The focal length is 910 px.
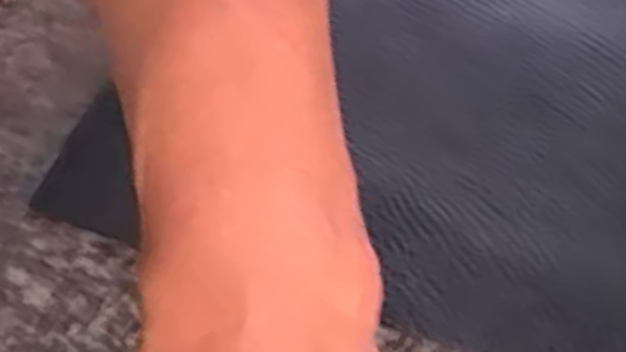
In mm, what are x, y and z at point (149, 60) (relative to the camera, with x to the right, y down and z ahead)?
(-36, -26, 210)

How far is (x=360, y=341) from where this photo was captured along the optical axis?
0.204 meters

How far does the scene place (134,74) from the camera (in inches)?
8.34

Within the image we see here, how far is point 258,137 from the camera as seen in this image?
19.9cm

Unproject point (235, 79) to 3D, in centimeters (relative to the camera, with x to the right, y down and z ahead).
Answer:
(-1.6, -2.1, 20.2)

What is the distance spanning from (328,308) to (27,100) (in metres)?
0.179

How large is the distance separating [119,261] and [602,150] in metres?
0.160

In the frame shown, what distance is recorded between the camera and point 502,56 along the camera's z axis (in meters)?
0.318

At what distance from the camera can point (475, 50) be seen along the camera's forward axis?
322 millimetres

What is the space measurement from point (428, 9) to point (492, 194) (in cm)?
8.4

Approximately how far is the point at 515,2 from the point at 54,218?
7.00 inches

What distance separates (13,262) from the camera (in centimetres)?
30.3

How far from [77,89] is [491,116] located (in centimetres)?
14.6

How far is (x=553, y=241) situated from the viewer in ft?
0.920

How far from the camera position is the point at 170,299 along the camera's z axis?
0.636 ft

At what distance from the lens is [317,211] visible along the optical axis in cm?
20.2

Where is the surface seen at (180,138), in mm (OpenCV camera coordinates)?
(-28, -8, 202)

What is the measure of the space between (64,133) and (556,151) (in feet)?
0.551
